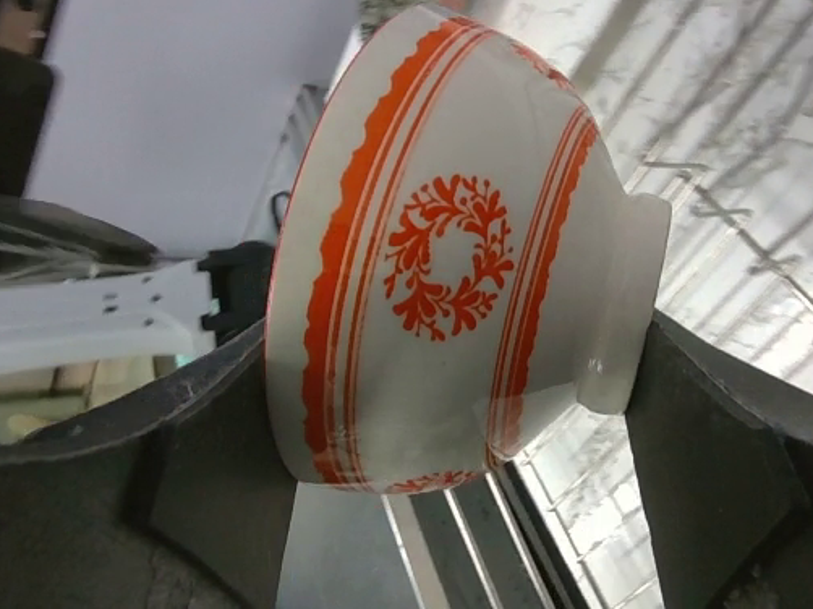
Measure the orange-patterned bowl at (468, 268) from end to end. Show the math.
Physical size ≈ 8.8 cm
Edges: (418, 491), (517, 45)
Size in pixels = √((517 − 418)² + (491 − 45)²) = 457 px
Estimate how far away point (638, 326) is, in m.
0.12
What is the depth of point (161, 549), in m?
0.07
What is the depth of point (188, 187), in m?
0.80
